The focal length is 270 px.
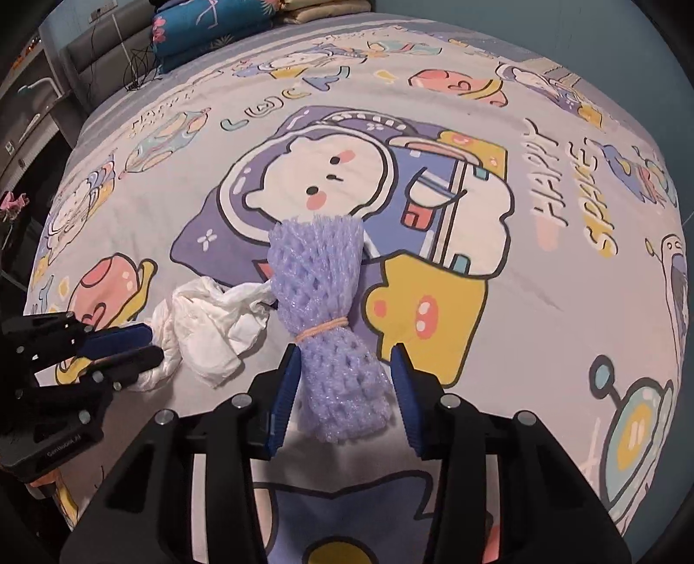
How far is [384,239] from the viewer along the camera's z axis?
18.0 centimetres

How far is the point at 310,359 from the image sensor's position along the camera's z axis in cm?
12.3

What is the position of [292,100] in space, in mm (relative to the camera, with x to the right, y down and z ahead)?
(-75, -252, 301)

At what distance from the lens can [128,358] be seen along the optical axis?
0.368ft

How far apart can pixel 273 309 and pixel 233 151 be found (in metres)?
0.208

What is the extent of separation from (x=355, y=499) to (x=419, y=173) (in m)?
0.239

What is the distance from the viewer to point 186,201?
0.225 metres

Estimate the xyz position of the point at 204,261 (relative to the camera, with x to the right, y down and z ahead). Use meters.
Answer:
(-0.111, -0.016, 0.187)

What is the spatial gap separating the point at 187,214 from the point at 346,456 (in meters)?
0.239

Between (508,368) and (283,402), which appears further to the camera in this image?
(508,368)

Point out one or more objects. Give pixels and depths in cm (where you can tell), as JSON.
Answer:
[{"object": "cartoon bedsheet", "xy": [542, 303], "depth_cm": 14.5}, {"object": "purple foam net", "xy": [321, 282]}]

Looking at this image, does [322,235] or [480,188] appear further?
[480,188]

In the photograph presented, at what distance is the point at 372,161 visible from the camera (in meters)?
0.219

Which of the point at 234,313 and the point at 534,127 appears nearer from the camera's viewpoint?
the point at 234,313

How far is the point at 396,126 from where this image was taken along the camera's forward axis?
0.807 feet

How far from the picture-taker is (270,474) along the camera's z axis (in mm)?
117

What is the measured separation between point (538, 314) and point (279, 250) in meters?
0.170

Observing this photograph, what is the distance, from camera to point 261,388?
0.284 feet
